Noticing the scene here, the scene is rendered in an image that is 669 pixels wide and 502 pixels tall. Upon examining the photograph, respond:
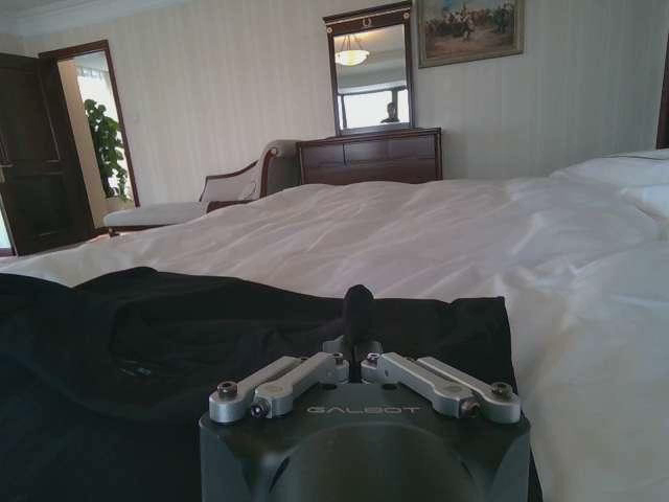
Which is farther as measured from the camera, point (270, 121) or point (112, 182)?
point (112, 182)

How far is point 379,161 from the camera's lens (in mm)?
3217

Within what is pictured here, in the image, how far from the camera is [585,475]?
226 mm

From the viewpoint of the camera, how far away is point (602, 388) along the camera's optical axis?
28.8 centimetres

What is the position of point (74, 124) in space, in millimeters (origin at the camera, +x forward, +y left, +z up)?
(4701, 2959, 1509)

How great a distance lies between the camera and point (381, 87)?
11.527ft

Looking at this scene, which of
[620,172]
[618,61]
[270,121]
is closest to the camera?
[620,172]

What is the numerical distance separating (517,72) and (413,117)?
0.869 m

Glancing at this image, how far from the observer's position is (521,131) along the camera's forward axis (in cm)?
332.2

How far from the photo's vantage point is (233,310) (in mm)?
447

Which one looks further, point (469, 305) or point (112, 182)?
point (112, 182)

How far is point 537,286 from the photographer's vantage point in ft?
1.560

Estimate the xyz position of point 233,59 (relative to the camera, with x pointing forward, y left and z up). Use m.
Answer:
(3.834, 0.906, 1.848)

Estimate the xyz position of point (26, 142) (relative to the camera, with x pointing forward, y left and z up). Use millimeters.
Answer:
(4215, 3155, 1168)

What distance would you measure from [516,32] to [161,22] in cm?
323.3

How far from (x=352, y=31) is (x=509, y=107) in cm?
144.7

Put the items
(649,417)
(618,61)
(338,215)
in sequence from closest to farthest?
1. (649,417)
2. (338,215)
3. (618,61)

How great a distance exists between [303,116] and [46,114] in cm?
292.6

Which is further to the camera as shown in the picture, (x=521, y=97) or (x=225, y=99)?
(x=225, y=99)

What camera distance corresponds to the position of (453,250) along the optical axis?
0.637 meters

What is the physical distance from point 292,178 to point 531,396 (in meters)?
3.436

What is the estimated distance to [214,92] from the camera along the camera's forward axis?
397.4 centimetres

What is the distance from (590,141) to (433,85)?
131.8 centimetres
